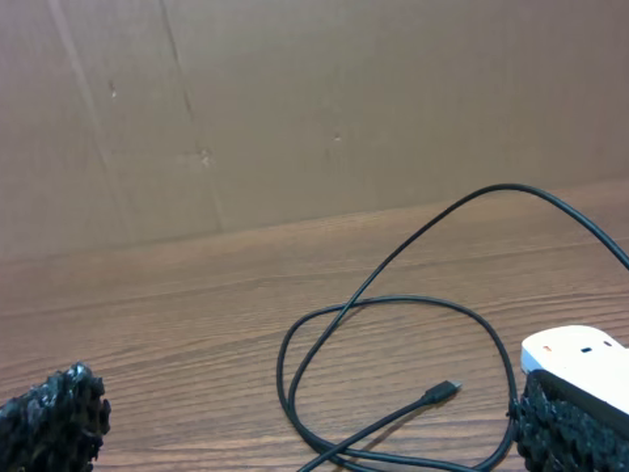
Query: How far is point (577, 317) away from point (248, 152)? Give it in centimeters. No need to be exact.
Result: Straight line: 44 cm.
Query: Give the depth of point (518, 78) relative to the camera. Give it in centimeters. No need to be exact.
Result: I'd estimate 55 cm.
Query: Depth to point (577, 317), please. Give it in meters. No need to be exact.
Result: 0.36 m.
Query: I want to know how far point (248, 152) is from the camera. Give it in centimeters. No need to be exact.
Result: 60 cm.
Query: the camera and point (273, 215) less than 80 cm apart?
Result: Yes
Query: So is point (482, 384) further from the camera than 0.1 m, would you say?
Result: Yes
